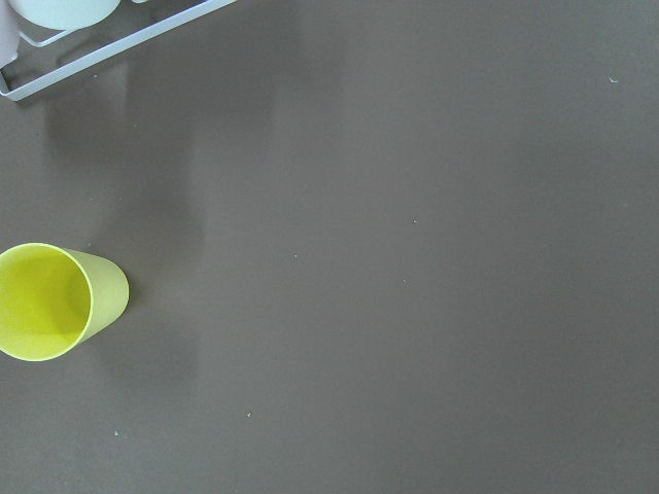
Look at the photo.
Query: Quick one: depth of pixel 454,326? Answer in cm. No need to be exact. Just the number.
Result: 38
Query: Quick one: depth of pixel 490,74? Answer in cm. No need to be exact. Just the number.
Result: 39
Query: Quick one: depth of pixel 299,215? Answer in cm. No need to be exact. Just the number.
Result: 38
